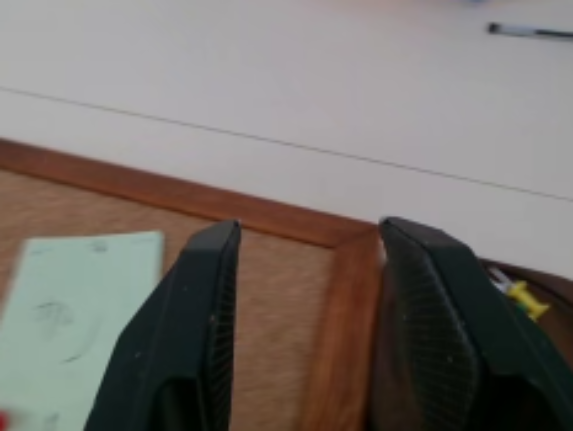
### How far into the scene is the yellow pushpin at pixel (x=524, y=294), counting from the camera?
From the lens, the yellow pushpin at pixel (x=524, y=294) is about 17.5 cm away.

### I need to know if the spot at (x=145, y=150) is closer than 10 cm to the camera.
no

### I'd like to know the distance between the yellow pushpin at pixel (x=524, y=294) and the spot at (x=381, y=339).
The distance of the yellow pushpin at pixel (x=524, y=294) from the spot at (x=381, y=339) is about 6.0 cm.

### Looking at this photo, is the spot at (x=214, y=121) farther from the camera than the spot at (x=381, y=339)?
yes

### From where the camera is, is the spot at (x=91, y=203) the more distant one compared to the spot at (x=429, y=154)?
no

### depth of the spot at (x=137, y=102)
The depth of the spot at (x=137, y=102) is 26.7 cm.

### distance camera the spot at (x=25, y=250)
The spot at (x=25, y=250) appears at a camera distance of 16.7 cm.

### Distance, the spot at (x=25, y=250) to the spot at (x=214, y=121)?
A string stretched from the spot at (x=25, y=250) to the spot at (x=214, y=121) would measure 12.8 cm.

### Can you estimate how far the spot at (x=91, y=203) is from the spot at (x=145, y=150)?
The actual distance between the spot at (x=145, y=150) and the spot at (x=91, y=203) is close to 5.6 cm.

